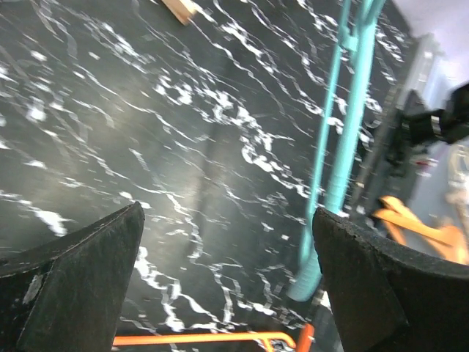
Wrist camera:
Input: If the gripper were to line up with the thin orange bar at <271, 335>, would it shift left or right? Return JSON.
Output: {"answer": "right"}
Input: i need the depth for the thin orange bar at <271, 335>
(Unit: inches) A rough figure will do. Return JSON.
Output: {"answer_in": 13}
